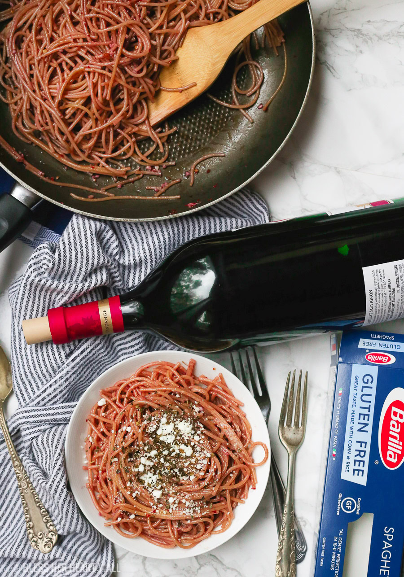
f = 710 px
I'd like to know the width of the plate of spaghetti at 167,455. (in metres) About 0.179 meters.
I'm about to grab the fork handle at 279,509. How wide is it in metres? About 0.019 meters.
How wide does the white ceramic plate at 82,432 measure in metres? About 0.178 meters.
